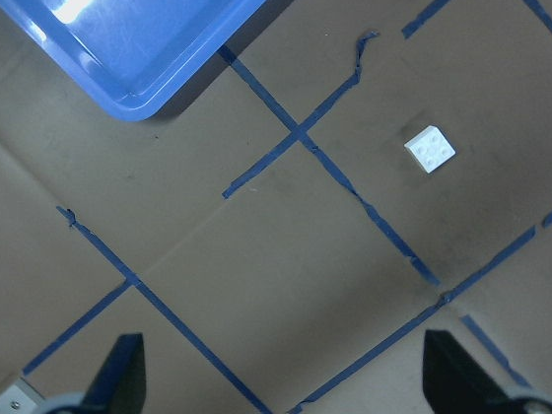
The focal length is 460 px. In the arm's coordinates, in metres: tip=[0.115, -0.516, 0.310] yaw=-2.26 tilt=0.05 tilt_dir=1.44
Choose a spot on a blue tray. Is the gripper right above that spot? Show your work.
Blue tray: at (130, 15)
Going straight down, the gripper lands at: (273, 190)
Offset right in the image ~ -0.138 m
Offset up in the image ~ 0.178 m
Image right, in the arm's axes = (cos(yaw), sin(yaw)) = (cos(-2.26), sin(-2.26)) = (-0.636, -0.772)
Image up, in the arm's axes = (-sin(yaw), cos(yaw)) = (0.772, -0.636)
Move = offset right * image right + offset up * image up = -0.138 * (-0.636, -0.772) + 0.178 * (0.772, -0.636) = (0.225, -0.007) m
Target = tip + move = (0.115, -0.516) + (0.225, -0.007) = (0.340, -0.523) m
Length of the move = sqrt(0.225**2 + (-0.007)**2) = 0.225 m
Lined up (within 0.02 m)? 0.225 >= 0.02, so no
